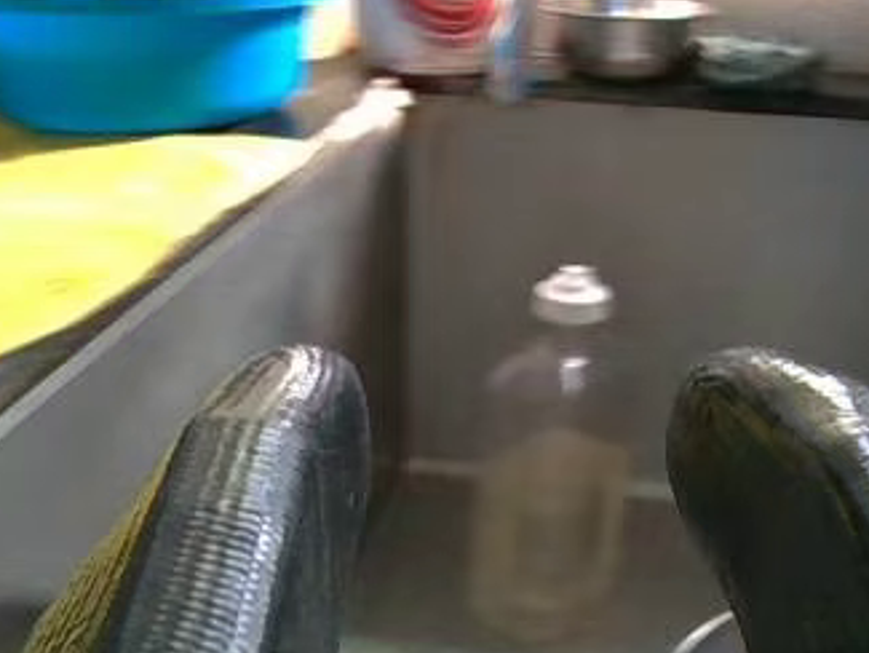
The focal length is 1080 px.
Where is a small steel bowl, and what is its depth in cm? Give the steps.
Location: (616, 38)
Endpoints: (560, 37), (688, 37)
Span in the image = 688 − 560 = 128 px
Real span ≈ 6.3 cm
Depth = focal length × real span / span in the image = 1080 × 6.3 / 128 = 53.2 cm
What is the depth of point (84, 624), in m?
0.061
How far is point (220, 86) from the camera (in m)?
0.423
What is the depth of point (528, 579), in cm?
49.9
